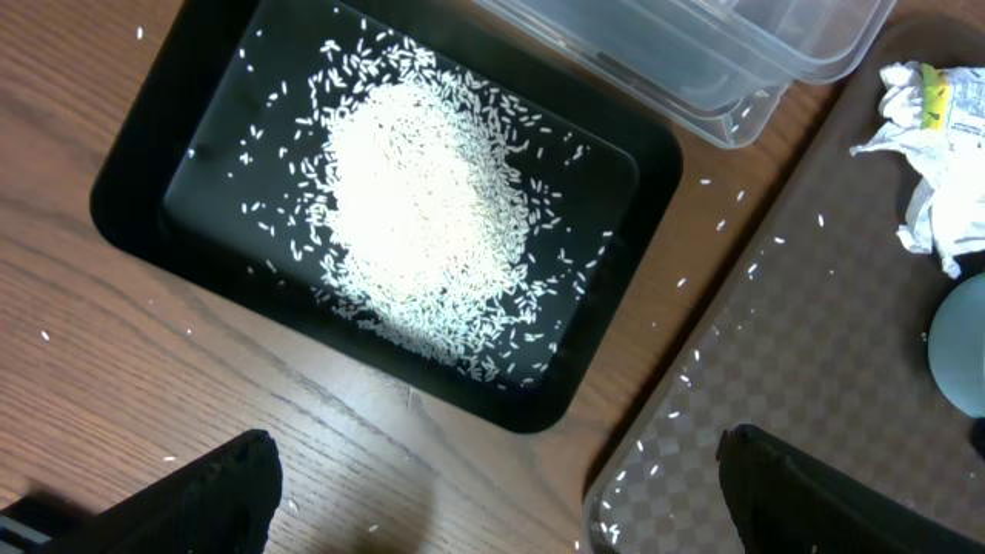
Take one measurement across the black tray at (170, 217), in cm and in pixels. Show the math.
Real size ~ 27.9 cm
Opposite edges: (155, 66), (626, 287)
Size in the image = sqrt((626 - 155)**2 + (287 - 66)**2) = 520 px
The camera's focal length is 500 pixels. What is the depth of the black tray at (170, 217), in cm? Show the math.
Distance = focal length * real size / size in the image = 500 * 27.9 / 520 = 26.8 cm
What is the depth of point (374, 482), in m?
0.31
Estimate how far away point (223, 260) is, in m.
0.29
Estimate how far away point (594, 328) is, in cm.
29.6
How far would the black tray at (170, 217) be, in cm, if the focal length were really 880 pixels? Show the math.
Distance = focal length * real size / size in the image = 880 * 27.9 / 520 = 47.2 cm
